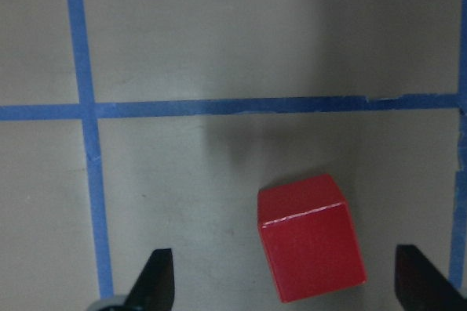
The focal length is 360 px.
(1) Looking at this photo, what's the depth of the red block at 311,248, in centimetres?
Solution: 19.2 cm
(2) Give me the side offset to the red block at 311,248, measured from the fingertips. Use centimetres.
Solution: right: 1.8 cm
